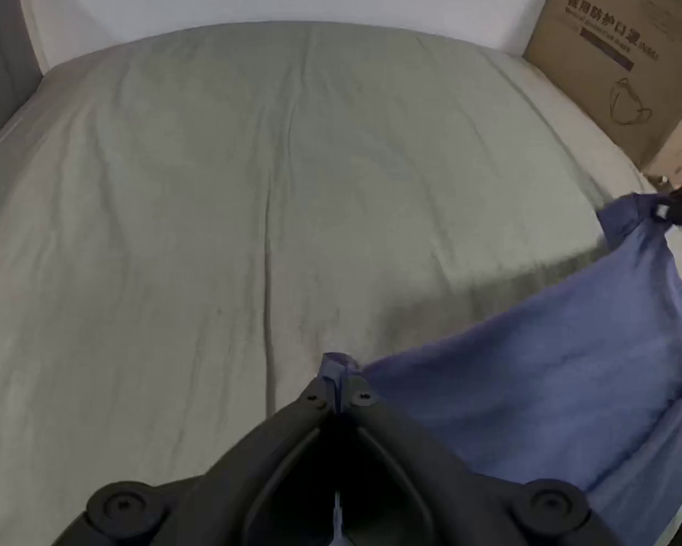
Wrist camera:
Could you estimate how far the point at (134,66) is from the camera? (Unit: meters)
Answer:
I'd estimate 0.425 m.
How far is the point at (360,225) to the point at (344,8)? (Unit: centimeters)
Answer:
Approximately 73.0 cm.
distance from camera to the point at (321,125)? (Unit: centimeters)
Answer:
35.6 cm or so.
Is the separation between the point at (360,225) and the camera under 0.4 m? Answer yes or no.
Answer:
yes
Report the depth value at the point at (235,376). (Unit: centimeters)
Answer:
The camera is 20.1 cm from the point at (235,376).
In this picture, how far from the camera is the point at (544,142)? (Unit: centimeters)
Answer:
Roughly 44.1 cm.
